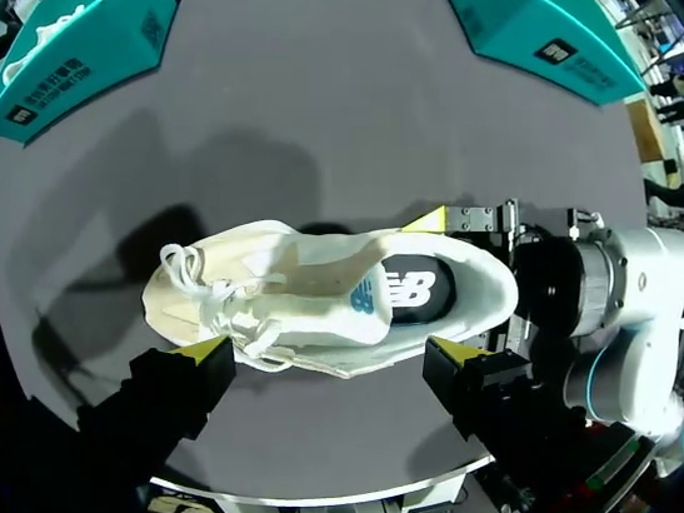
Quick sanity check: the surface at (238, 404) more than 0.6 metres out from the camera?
Nope.
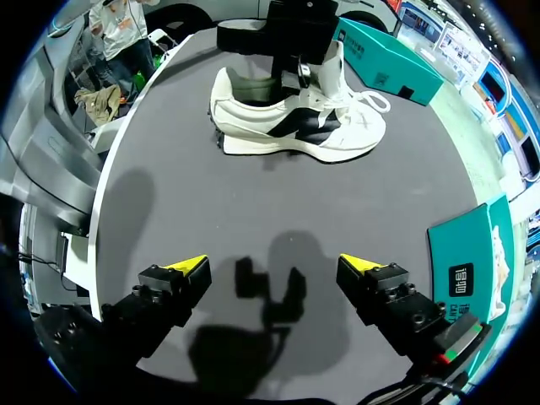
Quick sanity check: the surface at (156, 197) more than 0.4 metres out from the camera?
Nope.
